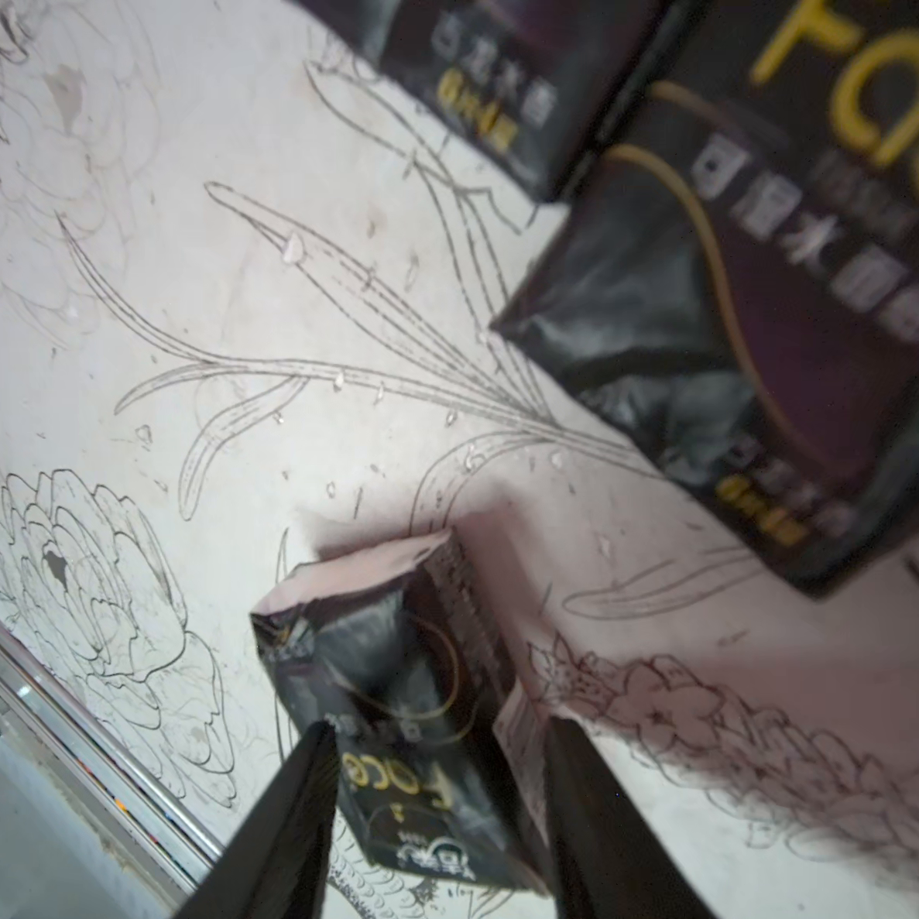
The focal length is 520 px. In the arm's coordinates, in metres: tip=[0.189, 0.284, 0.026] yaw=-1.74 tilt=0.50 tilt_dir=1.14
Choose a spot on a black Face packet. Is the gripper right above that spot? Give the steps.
Black Face packet: pixel (518, 69)
Where the gripper would land: (444, 752)
Gap right in the picture ≈ 0.010 m
Gap up in the picture ≈ 0.097 m
Picture right, in the arm's axes = (cos(yaw), sin(yaw)) = (cos(-1.74), sin(-1.74)) = (-0.168, -0.986)
Picture up, in the arm's axes = (-sin(yaw), cos(yaw)) = (0.986, -0.168)
Move = gap right · picture right + gap up · picture up = 0.010 · (-0.168, -0.986) + 0.097 · (0.986, -0.168) = (0.094, -0.026) m
Goal = tip + move = (0.189, 0.284) + (0.094, -0.026) = (0.283, 0.258) m
Distance to move = √(0.094² + (-0.026)²) = 0.098 m
Lined up (within 0.02 m)? 0.098 ≥ 0.02, so no
